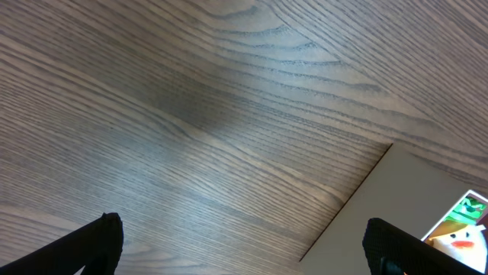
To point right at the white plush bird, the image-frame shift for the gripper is down.
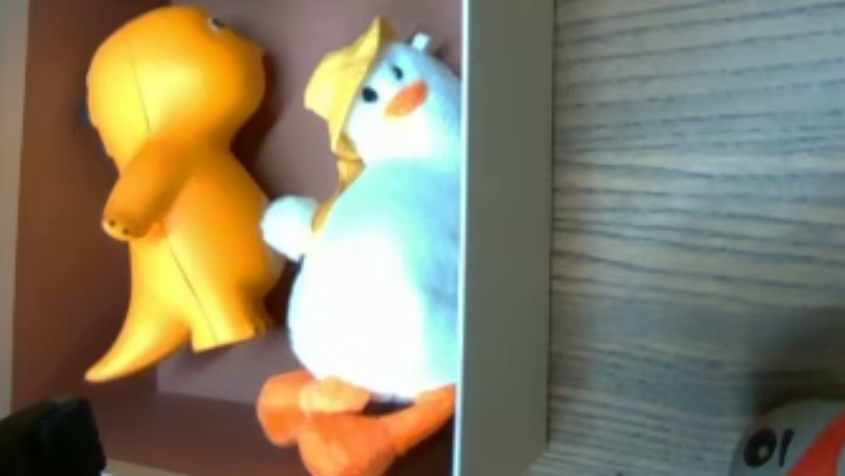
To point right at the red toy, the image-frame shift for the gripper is down.
